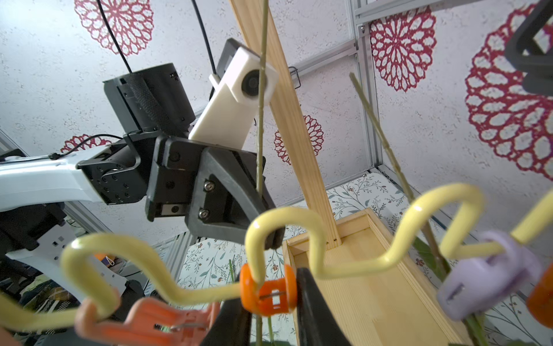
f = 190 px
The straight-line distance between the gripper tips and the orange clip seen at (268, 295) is 2.2 cm.
